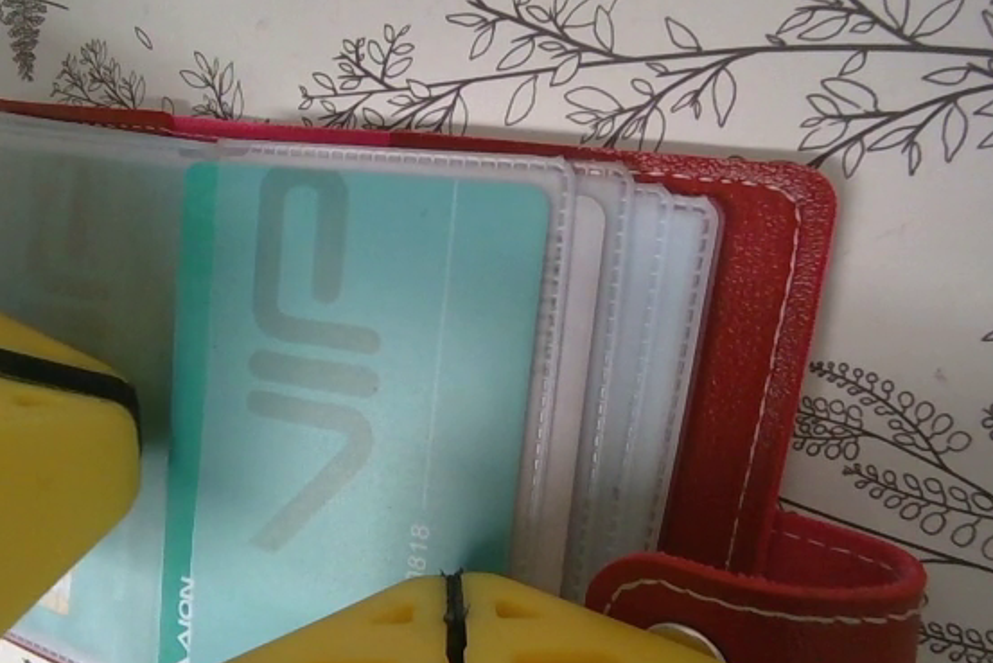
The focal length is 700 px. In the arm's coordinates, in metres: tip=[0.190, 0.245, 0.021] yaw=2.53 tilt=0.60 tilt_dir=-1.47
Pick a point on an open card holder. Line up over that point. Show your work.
Open card holder: pixel (765, 360)
Where the gripper would land: (483, 583)
Gap right in the picture: about 0.038 m
Gap up in the picture: about 0.033 m
Picture right, in the arm's axes = (cos(yaw), sin(yaw)) = (cos(2.53), sin(2.53)) = (-0.819, 0.574)
Picture up, in the arm's axes = (-sin(yaw), cos(yaw)) = (-0.574, -0.819)
Move = gap right * picture right + gap up * picture up = 0.038 * (-0.819, 0.574) + 0.033 * (-0.574, -0.819) = (-0.050, -0.005) m
Target = tip + move = (0.190, 0.245) + (-0.050, -0.005) = (0.140, 0.240) m
Length of the move = sqrt((-0.050)^2 + (-0.005)^2) = 0.050 m
Lined up before moving (within 0.02 m)? 0.050 >= 0.02, so no
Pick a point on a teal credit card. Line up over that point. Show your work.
Teal credit card: pixel (370, 396)
Where the gripper would land: (483, 583)
Gap right in the picture: about -0.010 m
Gap up in the picture: about 0.028 m
Picture right, in the arm's axes = (cos(yaw), sin(yaw)) = (cos(2.53), sin(2.53)) = (-0.819, 0.574)
Picture up, in the arm's axes = (-sin(yaw), cos(yaw)) = (-0.574, -0.819)
Move = gap right * picture right + gap up * picture up = -0.010 * (-0.819, 0.574) + 0.028 * (-0.574, -0.819) = (-0.008, -0.029) m
Target = tip + move = (0.190, 0.245) + (-0.008, -0.029) = (0.182, 0.216) m
Length of the move = sqrt((-0.008)^2 + (-0.029)^2) = 0.030 m
Lined up before moving (within 0.02 m)? 0.030 >= 0.02, so no
